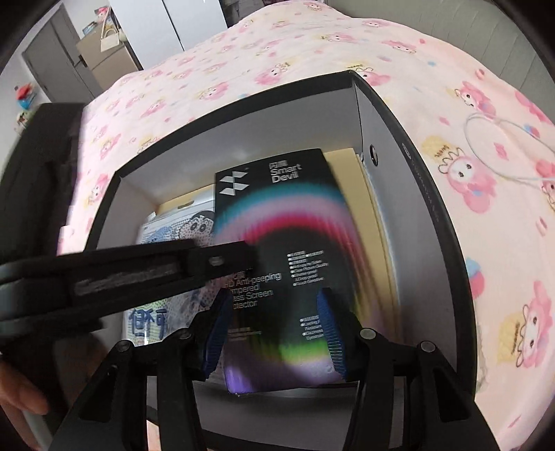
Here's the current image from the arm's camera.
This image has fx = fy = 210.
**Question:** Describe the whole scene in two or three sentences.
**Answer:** A grey bin with a black rim sits on a pale pink cloth printed with pink cartoon animals. Inside it are a dark box with a rainbow arc and a white and blue patterned item. A black gripper reaches in from the left and the bottom of the picture.

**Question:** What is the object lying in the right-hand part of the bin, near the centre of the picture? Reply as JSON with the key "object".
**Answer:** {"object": "black Smart Devil screen protector box with a rainbow-coloured arc"}

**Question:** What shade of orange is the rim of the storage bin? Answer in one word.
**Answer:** Black

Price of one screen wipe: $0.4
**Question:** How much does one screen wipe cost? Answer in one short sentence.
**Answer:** One screen wipe costs $0.4.

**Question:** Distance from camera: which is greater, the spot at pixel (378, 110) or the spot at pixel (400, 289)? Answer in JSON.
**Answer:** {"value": "spot at pixel (400, 289)"}

